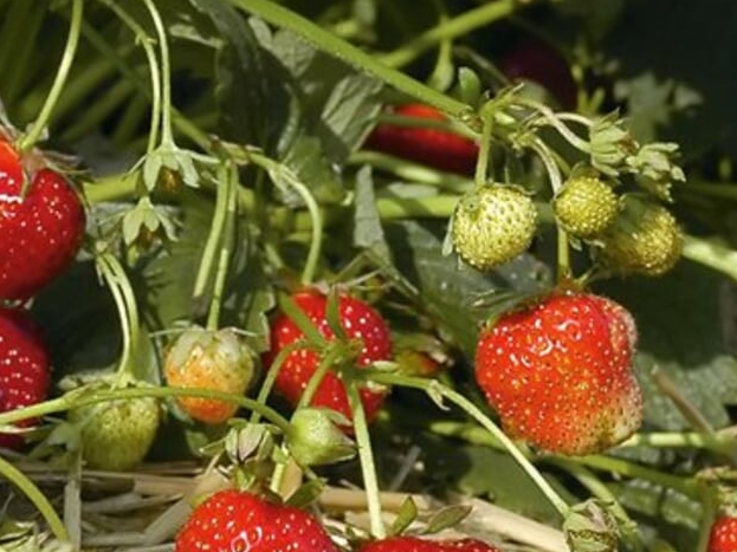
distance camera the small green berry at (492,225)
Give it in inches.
Along the camera's viewing axis, the small green berry at (492,225) is 24.8 inches out.

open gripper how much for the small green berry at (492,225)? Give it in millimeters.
Measured across, the small green berry at (492,225) comes to 18 millimeters.

